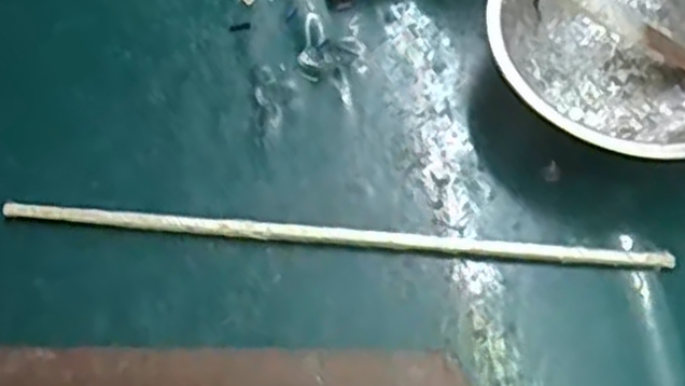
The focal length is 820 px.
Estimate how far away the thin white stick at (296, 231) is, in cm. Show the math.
Edge pixels: (0, 210), (676, 265)
Real span ≈ 28.7 cm
Span in the image = sqrt((676 - 0)^2 + (265 - 210)^2) = 678 px
Distance = focal length * real span / span in the image = 820 * 28.7 / 678 = 34.7 cm
